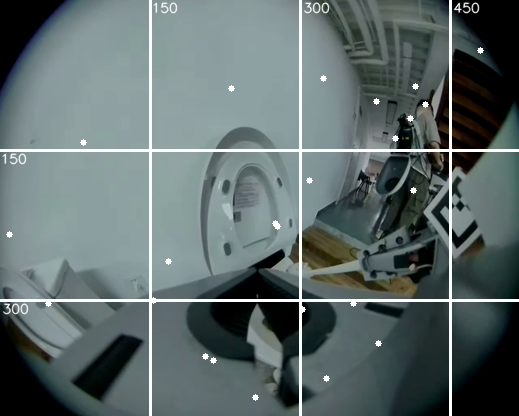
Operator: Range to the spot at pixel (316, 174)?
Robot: roughly 100.9 cm
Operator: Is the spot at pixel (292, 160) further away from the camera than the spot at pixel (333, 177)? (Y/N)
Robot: N
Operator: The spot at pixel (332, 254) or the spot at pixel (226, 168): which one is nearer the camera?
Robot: the spot at pixel (226, 168)
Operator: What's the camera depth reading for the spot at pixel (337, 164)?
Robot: roughly 135.3 cm
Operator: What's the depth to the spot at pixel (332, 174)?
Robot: roughly 133.1 cm
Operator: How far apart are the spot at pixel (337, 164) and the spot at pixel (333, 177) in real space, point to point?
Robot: roughly 17.5 cm
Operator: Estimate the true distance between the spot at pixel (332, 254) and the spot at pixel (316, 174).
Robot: roughly 75.3 cm
